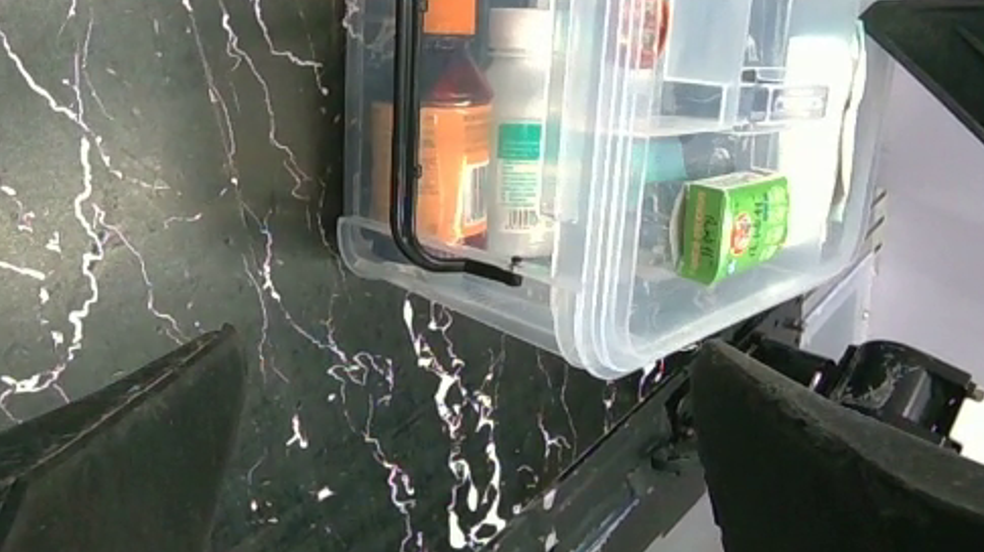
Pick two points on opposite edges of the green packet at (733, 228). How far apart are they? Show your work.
Actual span ≈ 3.5 cm
Edges: (733, 173), (733, 274)
Span in pixels = 274 - 173 = 101 px
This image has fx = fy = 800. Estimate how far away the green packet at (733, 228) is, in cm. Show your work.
Distance from the camera = focal length · actual span / span in pixels = 800 · 3.5 / 101 = 27.7 cm
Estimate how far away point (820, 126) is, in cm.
32.3
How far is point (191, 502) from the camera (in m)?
0.122
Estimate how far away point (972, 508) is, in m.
0.069
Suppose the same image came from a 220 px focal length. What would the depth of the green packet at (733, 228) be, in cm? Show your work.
Distance from the camera = focal length · actual span / span in pixels = 220 · 3.5 / 101 = 7.6 cm
